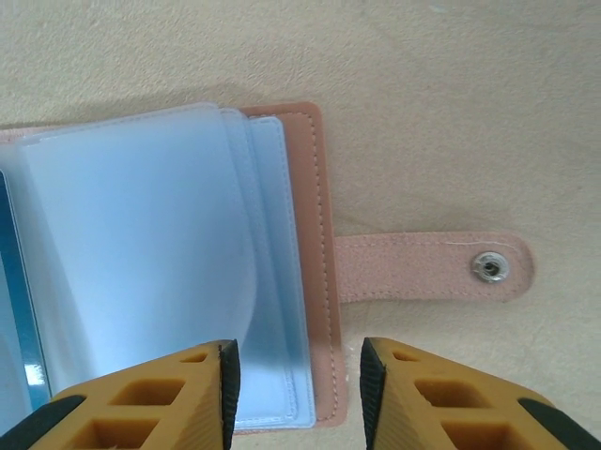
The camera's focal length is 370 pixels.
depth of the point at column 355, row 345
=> approximately 123 mm
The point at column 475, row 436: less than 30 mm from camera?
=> no
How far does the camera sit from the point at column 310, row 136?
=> approximately 112 mm
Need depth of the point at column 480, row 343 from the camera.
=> approximately 125 mm
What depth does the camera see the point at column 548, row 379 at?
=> approximately 127 mm
